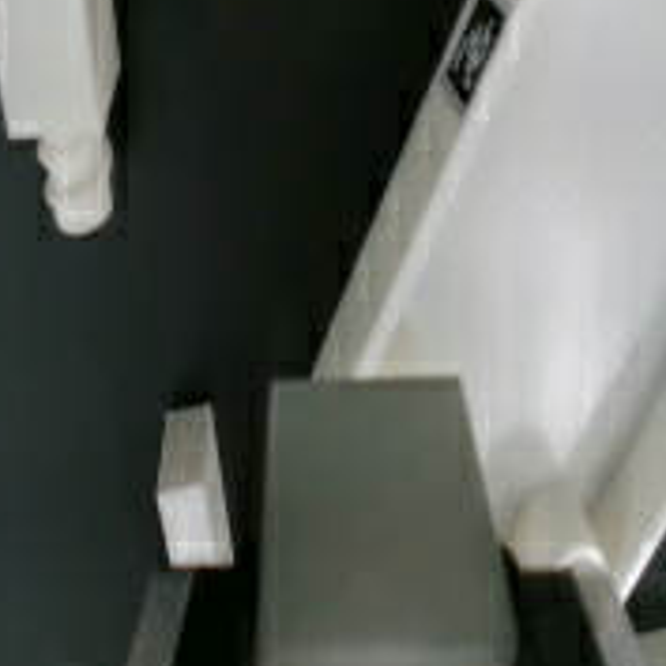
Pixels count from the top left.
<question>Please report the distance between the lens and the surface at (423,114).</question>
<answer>Its depth is about 22.0 centimetres.</answer>
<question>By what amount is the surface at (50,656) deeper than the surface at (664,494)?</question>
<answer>About 7.4 centimetres further away.</answer>
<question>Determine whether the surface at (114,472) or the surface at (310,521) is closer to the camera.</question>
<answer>Closer: the surface at (310,521)</answer>
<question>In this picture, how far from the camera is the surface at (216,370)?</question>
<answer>27.8 centimetres, roughly.</answer>
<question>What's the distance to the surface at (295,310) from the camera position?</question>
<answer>I'd estimate 26.9 centimetres.</answer>
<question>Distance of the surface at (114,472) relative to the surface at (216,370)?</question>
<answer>Somewhere around 6.2 centimetres.</answer>
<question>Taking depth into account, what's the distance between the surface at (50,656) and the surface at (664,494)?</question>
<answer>~31.6 centimetres</answer>
